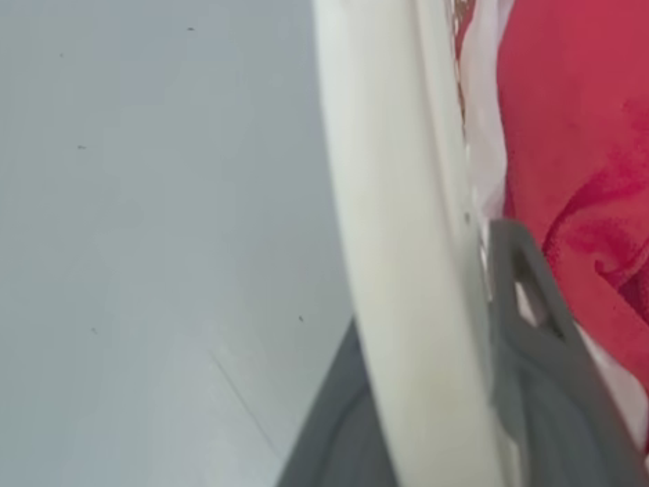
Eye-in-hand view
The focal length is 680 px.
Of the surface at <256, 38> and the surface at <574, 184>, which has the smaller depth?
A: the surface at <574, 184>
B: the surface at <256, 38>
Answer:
A
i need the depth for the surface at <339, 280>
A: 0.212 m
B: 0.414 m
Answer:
A
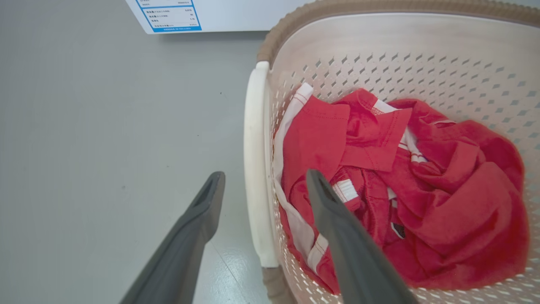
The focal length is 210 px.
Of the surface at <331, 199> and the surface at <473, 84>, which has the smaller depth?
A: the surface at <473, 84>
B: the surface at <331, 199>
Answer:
B
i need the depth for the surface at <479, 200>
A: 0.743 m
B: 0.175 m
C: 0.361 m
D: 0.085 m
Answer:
B
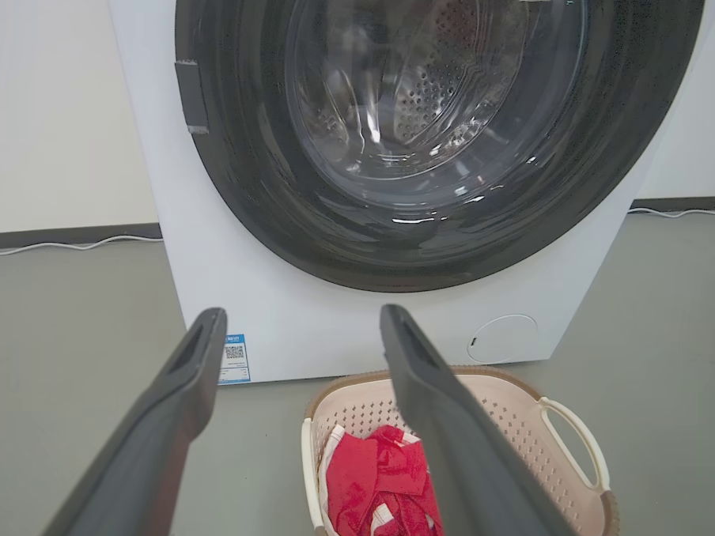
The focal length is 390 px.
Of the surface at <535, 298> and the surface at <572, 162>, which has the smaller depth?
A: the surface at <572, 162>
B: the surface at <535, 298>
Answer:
A
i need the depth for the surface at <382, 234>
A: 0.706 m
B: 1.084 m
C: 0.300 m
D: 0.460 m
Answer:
D
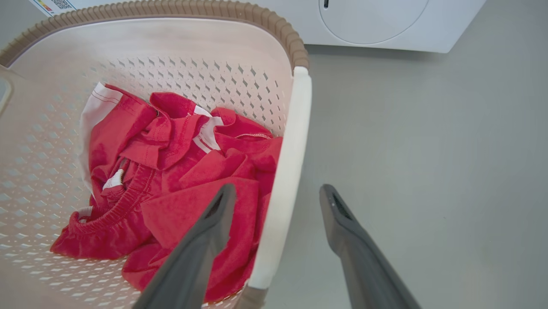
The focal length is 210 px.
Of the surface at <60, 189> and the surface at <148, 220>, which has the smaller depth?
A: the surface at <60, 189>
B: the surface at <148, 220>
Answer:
B
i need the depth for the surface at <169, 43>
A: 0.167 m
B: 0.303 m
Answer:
A
